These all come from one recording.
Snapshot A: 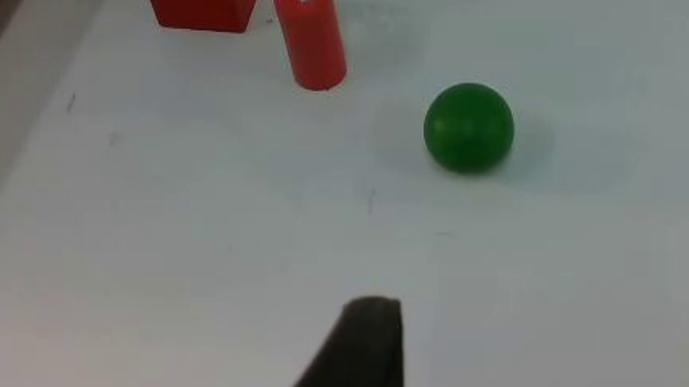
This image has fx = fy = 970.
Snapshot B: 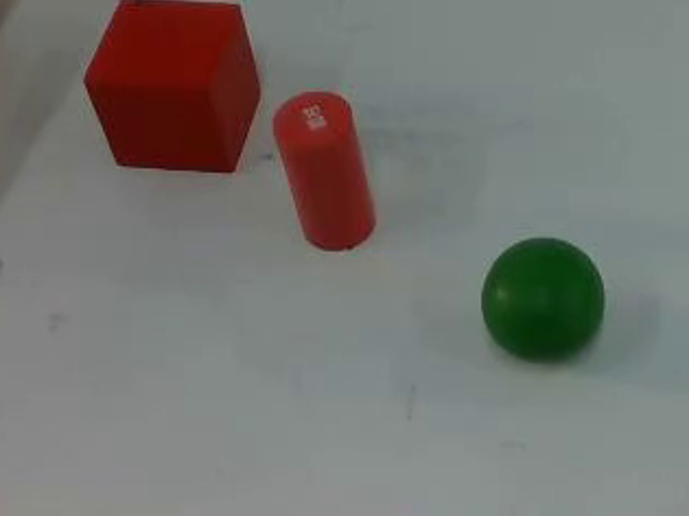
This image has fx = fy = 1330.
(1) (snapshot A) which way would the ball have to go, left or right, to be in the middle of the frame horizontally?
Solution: left
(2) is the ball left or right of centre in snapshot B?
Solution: right
